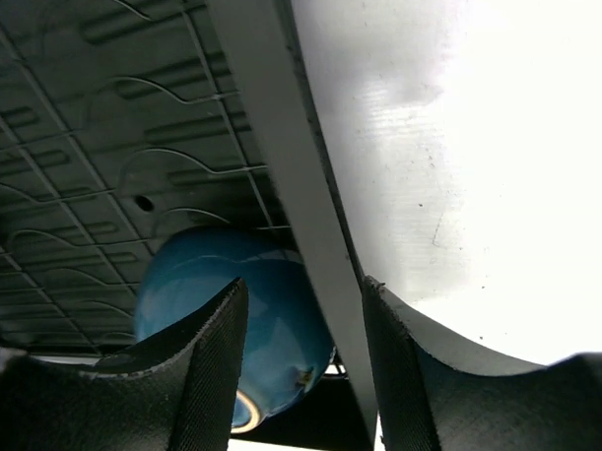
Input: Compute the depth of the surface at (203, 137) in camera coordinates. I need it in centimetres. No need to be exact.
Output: 22 cm
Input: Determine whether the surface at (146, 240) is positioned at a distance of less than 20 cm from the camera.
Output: no
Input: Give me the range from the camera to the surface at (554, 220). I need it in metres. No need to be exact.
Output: 0.23 m
